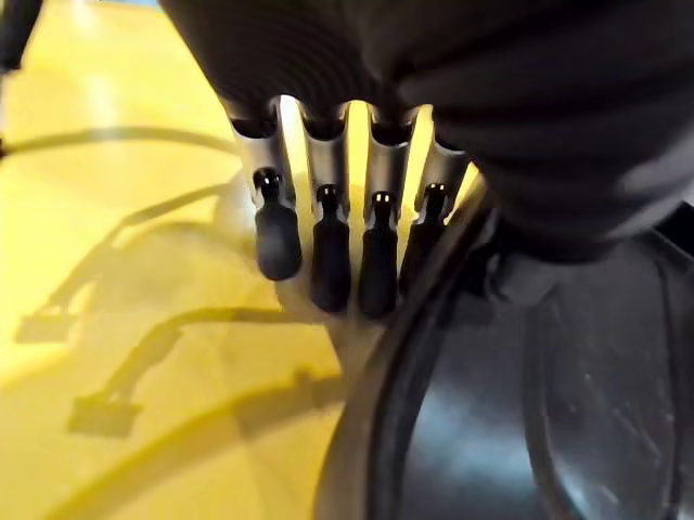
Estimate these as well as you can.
**Question:** How far from the camera would you say the surface at [253, 388] is?
(A) 12 centimetres (B) 22 centimetres
**Answer:** A

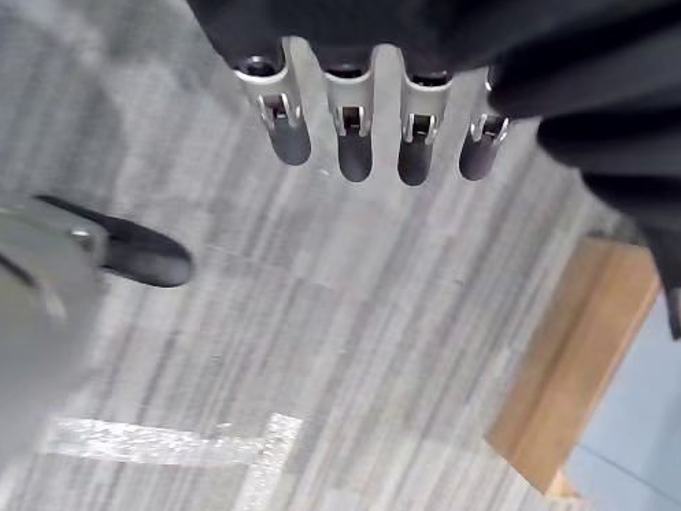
**Question:** How far from the camera would you say the surface at [606, 318] is?
(A) 46 centimetres (B) 82 centimetres
**Answer:** B

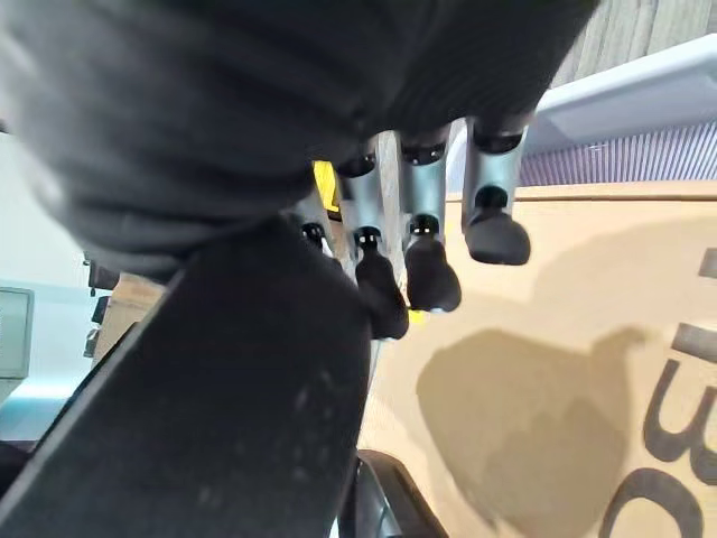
**Question:** How far from the camera would you say the surface at [630, 346] is?
(A) 19 centimetres (B) 9 centimetres
**Answer:** A

